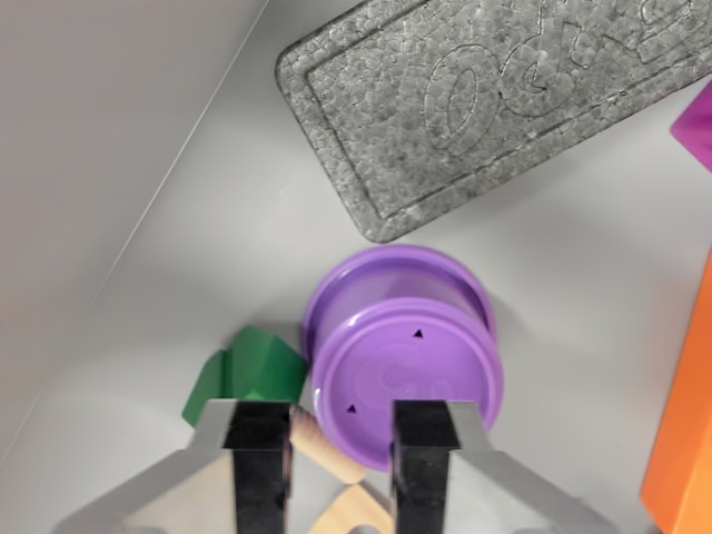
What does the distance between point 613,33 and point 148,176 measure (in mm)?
117

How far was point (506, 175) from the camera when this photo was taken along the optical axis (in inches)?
5.33

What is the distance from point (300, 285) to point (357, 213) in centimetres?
3.9

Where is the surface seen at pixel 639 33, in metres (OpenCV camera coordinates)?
(0.062, -0.053, 0.128)

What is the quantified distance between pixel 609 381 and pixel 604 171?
6.7 centimetres

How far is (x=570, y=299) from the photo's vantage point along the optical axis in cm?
17.3

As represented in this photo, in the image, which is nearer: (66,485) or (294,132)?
(294,132)

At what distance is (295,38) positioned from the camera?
5.80 inches

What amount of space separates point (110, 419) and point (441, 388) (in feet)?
0.349

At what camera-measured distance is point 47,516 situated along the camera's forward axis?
0.187m

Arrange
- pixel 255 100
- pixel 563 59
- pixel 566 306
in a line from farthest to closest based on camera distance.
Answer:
pixel 566 306
pixel 255 100
pixel 563 59

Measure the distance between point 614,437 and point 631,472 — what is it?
0.015 metres

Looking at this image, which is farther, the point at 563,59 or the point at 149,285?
the point at 149,285

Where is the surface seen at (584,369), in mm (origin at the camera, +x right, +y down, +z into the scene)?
(70, 32, 179)

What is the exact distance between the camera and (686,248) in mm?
169

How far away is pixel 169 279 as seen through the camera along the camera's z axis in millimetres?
166

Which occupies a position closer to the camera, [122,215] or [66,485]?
[122,215]

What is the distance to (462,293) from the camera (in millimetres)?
164

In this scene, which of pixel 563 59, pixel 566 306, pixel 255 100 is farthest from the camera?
pixel 566 306

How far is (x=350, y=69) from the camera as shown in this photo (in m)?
0.129

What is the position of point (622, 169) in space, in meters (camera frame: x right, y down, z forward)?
(0.074, -0.028, 0.163)

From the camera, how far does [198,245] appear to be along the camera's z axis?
0.163 m

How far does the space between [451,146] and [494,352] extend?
0.052m
